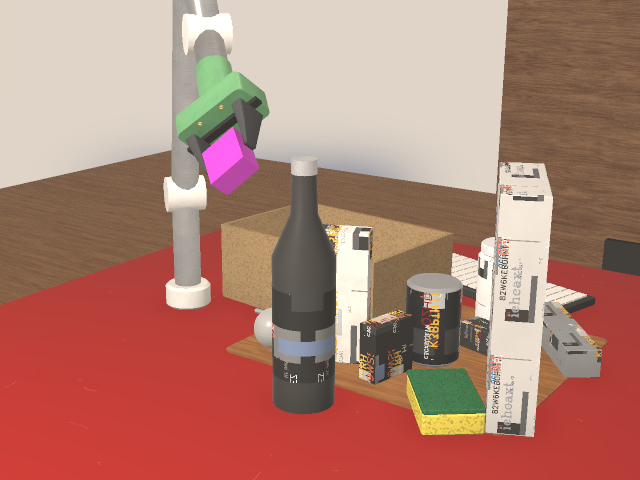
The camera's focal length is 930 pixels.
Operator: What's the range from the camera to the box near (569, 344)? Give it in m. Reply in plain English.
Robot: About 1.22 m.
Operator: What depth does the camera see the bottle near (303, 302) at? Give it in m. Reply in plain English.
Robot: Close to 1.07 m.
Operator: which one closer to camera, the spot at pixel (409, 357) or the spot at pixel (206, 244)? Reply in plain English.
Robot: The closer one is the spot at pixel (409, 357).
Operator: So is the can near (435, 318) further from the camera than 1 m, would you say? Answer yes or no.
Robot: Yes.
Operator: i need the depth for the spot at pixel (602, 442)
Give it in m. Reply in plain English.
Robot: It's roughly 1.05 m from the lens.
